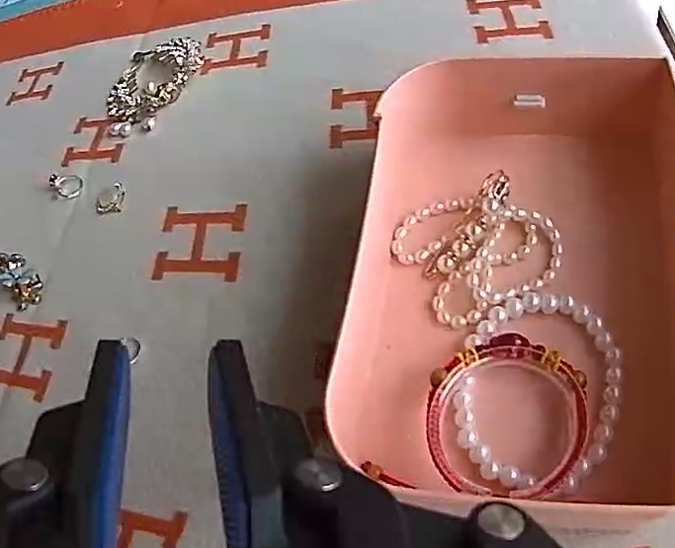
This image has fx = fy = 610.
direct distance the surface at [511, 138]–the orange-patterned blanket at [363, 34]: 126 mm.
the orange-patterned blanket at [363, 34] depth estimate: 344 mm.
distance the surface at [512, 37] to the surface at [551, 60]: 91 mm.
measured depth of the surface at [379, 305]: 243 mm.
closest to lens, the surface at [464, 535] or the surface at [115, 213]: The surface at [464, 535].
camera depth of the surface at [551, 60]: 236 mm.
farther from camera (the surface at [511, 138] vs the surface at [542, 475]): The surface at [511, 138].
